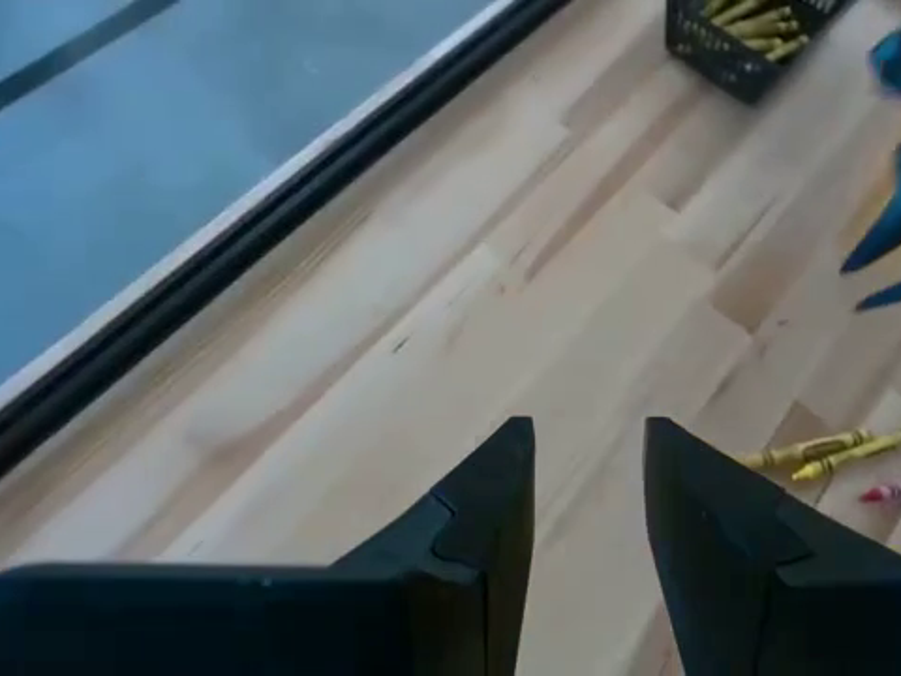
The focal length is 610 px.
How far forward, along the gripper's axis, is the pink crayon seen at <892, 491> from the tips of the jaws? Answer in a sentence.
=> The gripper's remaining advance to be level with the pink crayon seen at <892, 491> is 0.216 meters.
The pink crayon seen at <892, 491>: lateral and vertical shift needed to align the TCP? Answer in a sentence.
=> Pointing the fingers straight at the pink crayon seen at <892, 491> calls for a shift of 0.202 meters right and 0.152 meters down.
what's the side-to-side gap from the fingers to the yellow crayon seen at <892, 442>
Answer in a sentence.
=> The horizontal offset in the image from the tool tip to the yellow crayon seen at <892, 442> is 0.208 meters right.
